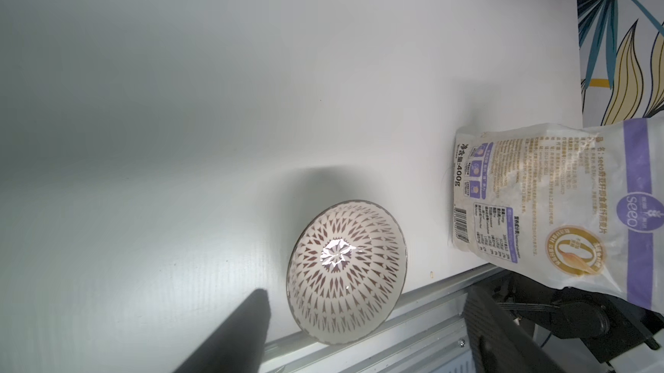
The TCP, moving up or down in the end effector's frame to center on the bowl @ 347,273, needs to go 13 centimeters down.
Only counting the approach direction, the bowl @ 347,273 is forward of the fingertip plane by 12 centimeters.
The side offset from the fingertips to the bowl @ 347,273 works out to 2 centimeters to the left.
